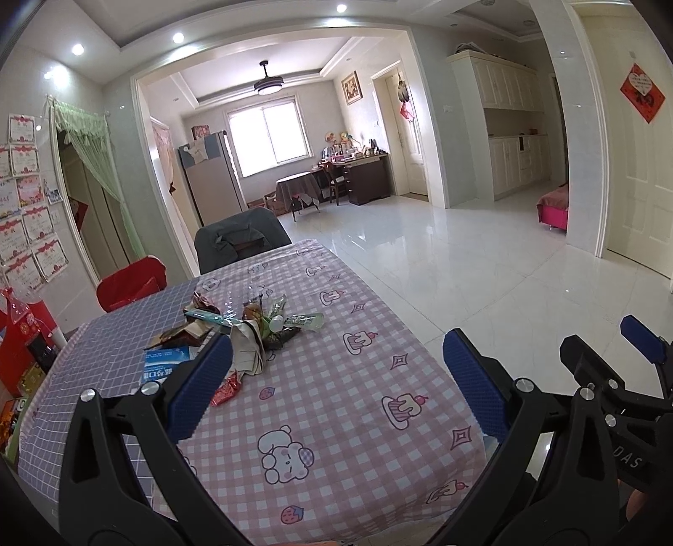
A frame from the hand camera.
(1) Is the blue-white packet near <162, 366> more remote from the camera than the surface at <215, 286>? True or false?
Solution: false
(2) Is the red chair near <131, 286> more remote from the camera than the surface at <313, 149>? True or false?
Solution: false
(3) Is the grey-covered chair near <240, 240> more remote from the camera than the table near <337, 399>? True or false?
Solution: true
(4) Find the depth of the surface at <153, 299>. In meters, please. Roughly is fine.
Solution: 0.73
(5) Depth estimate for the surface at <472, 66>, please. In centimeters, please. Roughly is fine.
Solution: 223
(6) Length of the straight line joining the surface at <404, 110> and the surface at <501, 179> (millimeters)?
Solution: 1791
